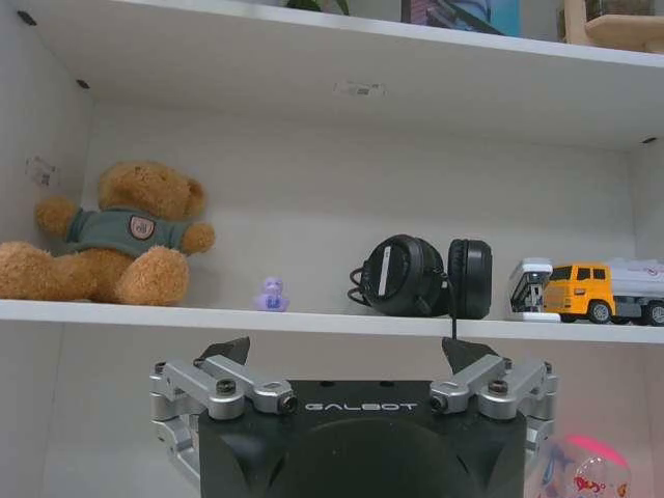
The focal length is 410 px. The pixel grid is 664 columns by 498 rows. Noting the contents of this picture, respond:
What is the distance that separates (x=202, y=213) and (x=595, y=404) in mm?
721

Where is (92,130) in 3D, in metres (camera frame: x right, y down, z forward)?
(-0.374, -0.196, 0.645)

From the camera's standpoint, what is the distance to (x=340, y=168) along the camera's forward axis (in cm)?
68.5

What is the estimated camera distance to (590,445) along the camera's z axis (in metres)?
0.604

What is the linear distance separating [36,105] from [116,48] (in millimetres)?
123

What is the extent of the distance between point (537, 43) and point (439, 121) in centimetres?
19.7

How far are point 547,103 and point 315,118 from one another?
1.161 ft

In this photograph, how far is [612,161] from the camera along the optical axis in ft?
2.464

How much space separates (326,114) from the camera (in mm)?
663

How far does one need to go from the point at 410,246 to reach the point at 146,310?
28.7 centimetres

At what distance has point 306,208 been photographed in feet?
2.198

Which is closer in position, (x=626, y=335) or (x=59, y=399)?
(x=626, y=335)

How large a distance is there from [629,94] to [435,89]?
0.273 metres

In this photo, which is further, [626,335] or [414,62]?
[414,62]

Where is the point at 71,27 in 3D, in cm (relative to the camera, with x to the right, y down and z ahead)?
(-30.4, -26.8, 47.9)

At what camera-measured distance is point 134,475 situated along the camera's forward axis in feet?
1.920

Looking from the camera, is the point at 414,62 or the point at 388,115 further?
the point at 388,115

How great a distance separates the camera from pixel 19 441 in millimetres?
521

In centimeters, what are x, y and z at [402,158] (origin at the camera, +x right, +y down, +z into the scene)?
(12.9, -16.3, 70.1)

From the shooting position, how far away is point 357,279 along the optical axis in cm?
66.2

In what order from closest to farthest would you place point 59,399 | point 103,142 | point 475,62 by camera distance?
1. point 475,62
2. point 59,399
3. point 103,142

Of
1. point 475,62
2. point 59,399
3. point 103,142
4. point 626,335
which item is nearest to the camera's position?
point 626,335

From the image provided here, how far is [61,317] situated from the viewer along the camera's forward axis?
383mm
